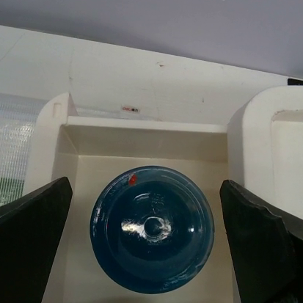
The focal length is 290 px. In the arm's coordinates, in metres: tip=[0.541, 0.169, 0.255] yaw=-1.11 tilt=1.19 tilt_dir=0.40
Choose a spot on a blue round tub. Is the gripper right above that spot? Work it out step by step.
Blue round tub: at (151, 227)
Spot straight below the gripper: (144, 186)
Error right in the image ≈ 0.004 m
Error up in the image ≈ -0.021 m
Image right, in the arm's axes = (cos(yaw), sin(yaw)) = (cos(-1.11), sin(-1.11)) = (0.445, -0.896)
Image up, in the arm's axes = (-sin(yaw), cos(yaw)) = (0.896, 0.445)
Move = error right × image right + error up × image up = 0.004 × (0.445, -0.896) + (-0.021) × (0.896, 0.445) = (-0.017, -0.013) m
Target = tip + move = (0.541, 0.169) + (-0.017, -0.013) = (0.524, 0.156) m
Distance to move = √((-0.017)² + (-0.013)²) = 0.021 m
Lined up (within 0.02 m)? 0.021 ≥ 0.02, so no
